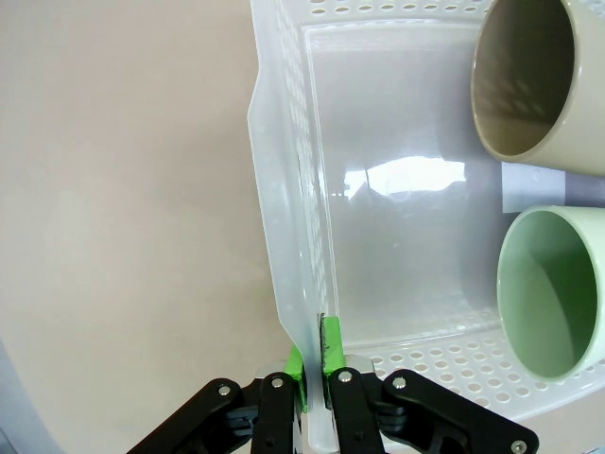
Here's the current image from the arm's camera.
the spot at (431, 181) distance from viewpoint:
18.4 centimeters
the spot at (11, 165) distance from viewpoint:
22.0 centimeters
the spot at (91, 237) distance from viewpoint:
22.3 centimeters
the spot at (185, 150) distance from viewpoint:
19.9 centimeters
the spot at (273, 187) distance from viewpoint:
10.8 centimeters
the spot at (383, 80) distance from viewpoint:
17.3 centimeters
